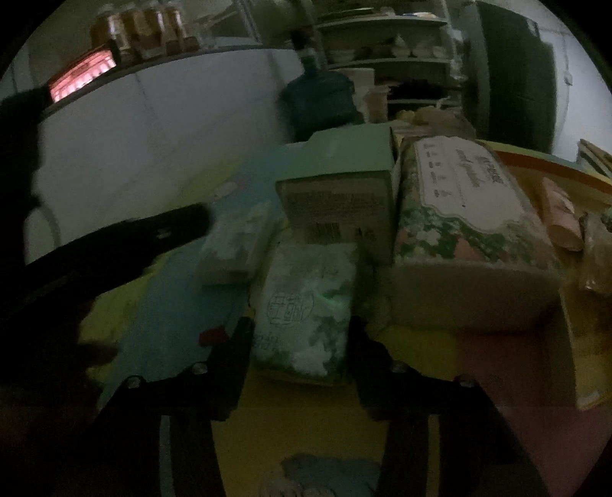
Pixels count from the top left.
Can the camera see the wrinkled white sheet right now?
Nope
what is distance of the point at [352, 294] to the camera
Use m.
Roughly 0.108 m.
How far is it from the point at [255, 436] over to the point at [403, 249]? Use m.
Close to 0.114 m.
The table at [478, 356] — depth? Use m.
The camera is 0.087 m from the table at [478, 356].
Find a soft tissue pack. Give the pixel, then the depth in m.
[306, 306], 0.109 m
